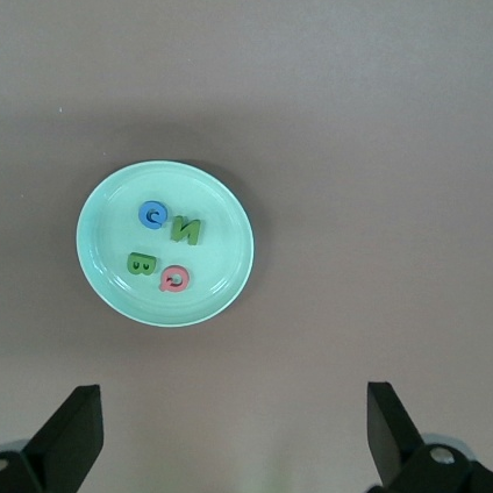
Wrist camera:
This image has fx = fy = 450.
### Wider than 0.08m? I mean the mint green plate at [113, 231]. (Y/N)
Y

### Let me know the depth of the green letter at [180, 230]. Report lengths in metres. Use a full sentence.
The green letter at [180, 230] is at a depth of 0.517m.

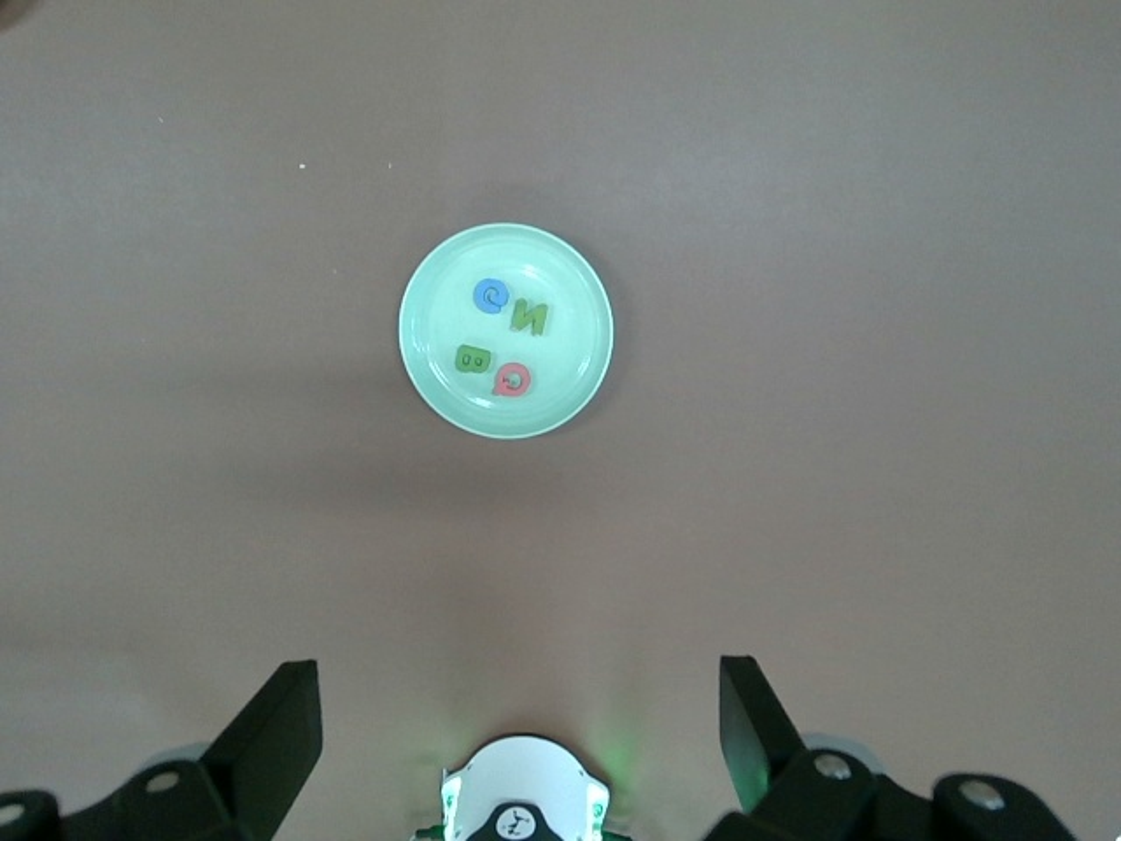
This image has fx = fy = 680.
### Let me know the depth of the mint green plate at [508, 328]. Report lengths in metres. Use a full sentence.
The mint green plate at [508, 328] is at a depth of 0.646m.

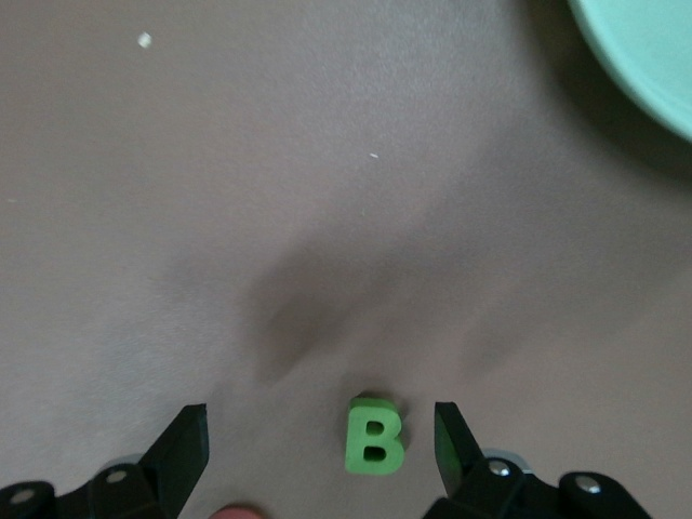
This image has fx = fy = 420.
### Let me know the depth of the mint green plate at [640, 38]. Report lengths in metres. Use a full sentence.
The mint green plate at [640, 38] is at a depth of 0.152m.

